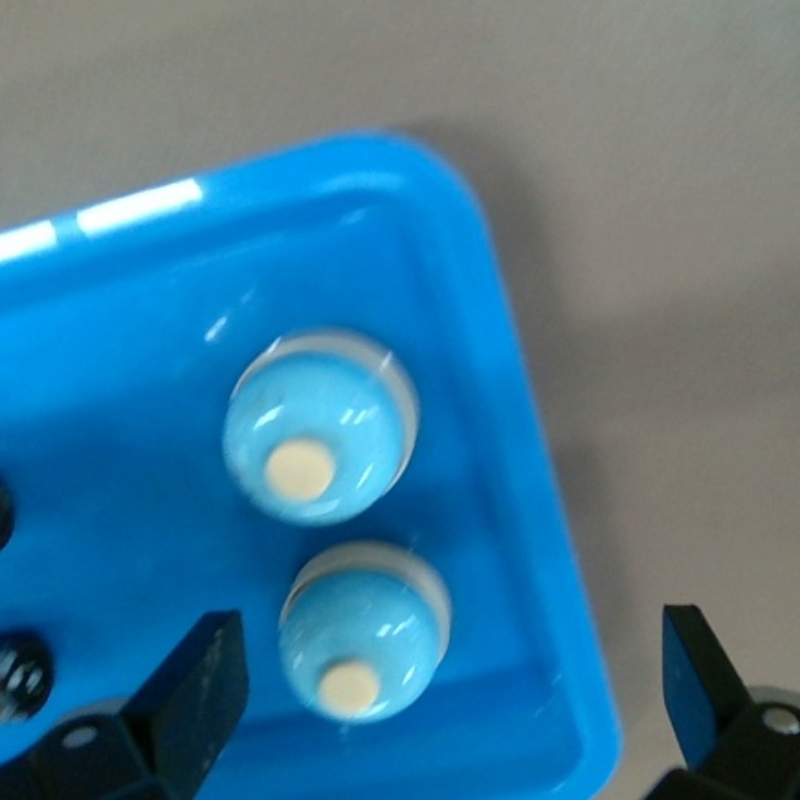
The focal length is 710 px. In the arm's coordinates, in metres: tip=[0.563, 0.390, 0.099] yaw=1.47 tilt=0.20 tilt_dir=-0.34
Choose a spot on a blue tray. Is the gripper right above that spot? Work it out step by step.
Blue tray: at (81, 342)
Going straight down, the gripper lands at: (479, 444)
Error right in the picture ≈ -0.140 m
Error up in the picture ≈ 0.039 m
Picture right, in the arm's axes = (cos(yaw), sin(yaw)) = (cos(1.47), sin(1.47)) = (0.101, 0.995)
Picture up, in the arm's axes = (-sin(yaw), cos(yaw)) = (-0.995, 0.101)
Move = error right * picture right + error up * picture up = -0.140 * (0.101, 0.995) + 0.039 * (-0.995, 0.101) = (-0.053, -0.135) m
Goal = tip + move = (0.563, 0.390) + (-0.053, -0.135) = (0.510, 0.255) m
Length of the move = sqrt((-0.053)^2 + (-0.135)^2) = 0.145 m
Lined up (within 0.02 m)? 0.145 >= 0.02, so no
